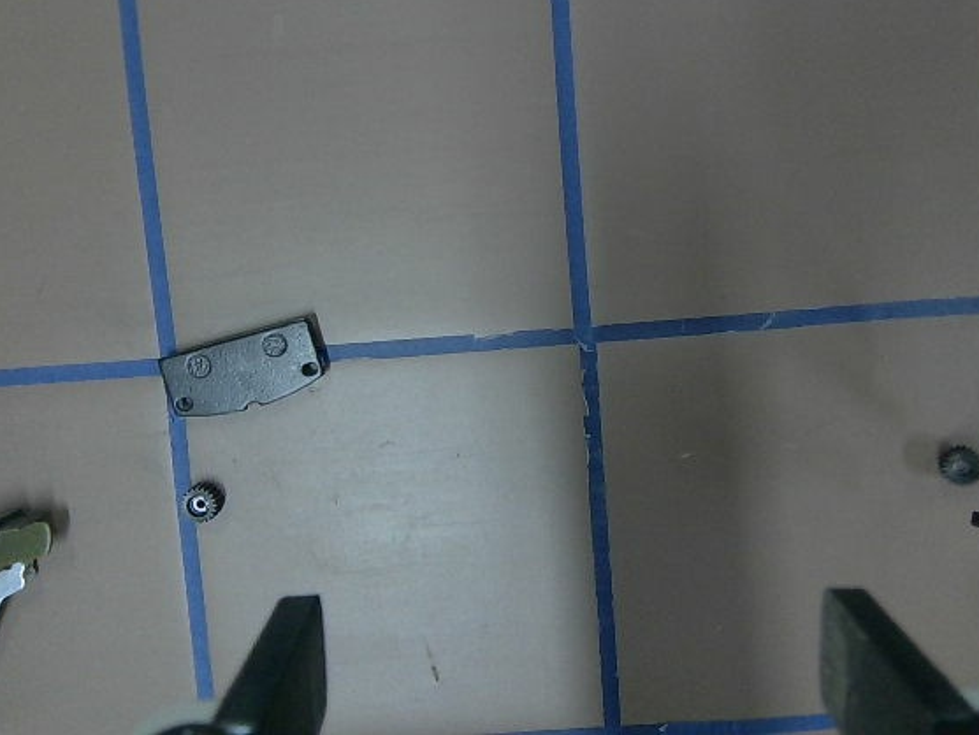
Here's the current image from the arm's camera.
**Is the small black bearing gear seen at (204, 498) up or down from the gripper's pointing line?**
down

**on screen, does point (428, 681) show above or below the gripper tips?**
below

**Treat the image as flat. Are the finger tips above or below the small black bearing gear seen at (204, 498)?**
below

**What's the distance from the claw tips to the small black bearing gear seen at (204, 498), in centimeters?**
35.8

